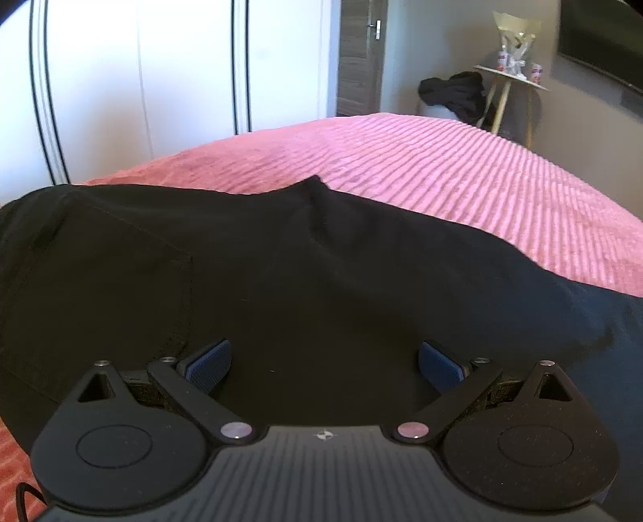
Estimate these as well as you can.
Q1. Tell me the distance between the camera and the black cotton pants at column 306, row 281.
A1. 17.6 centimeters.

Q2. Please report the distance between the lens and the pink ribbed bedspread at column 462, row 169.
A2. 36.7 centimeters.

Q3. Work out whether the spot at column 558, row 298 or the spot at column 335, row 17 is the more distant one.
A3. The spot at column 335, row 17.

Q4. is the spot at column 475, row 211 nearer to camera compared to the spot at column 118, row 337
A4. No.

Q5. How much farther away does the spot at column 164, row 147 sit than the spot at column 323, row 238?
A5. 82.6 centimeters.

